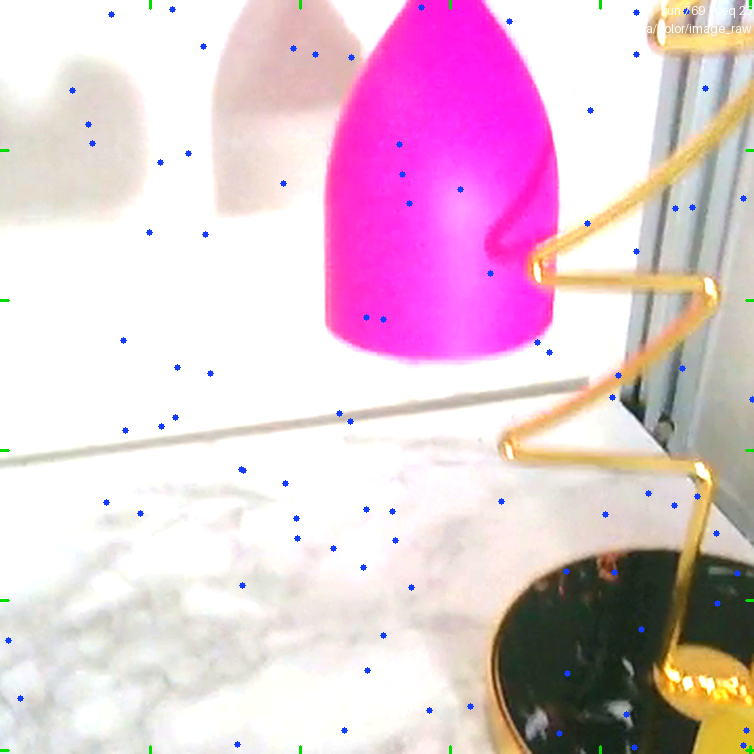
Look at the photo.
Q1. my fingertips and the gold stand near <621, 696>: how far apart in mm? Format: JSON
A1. {"estimate_mm": 250}

